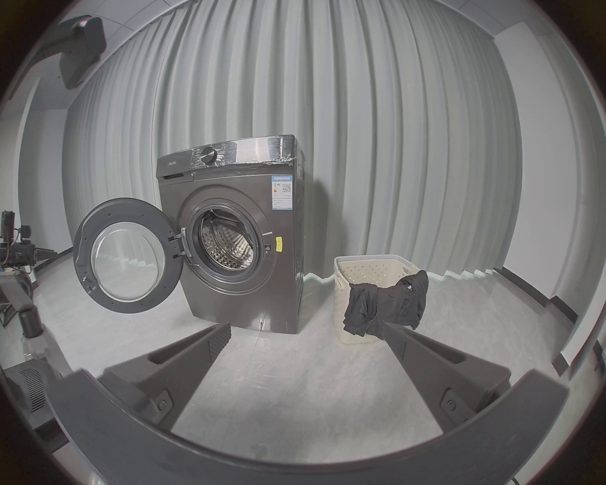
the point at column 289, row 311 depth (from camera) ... 0.677 m
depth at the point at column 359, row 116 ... 0.856 m
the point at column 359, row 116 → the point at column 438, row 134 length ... 0.603 m
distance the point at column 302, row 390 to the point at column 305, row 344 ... 0.228 m
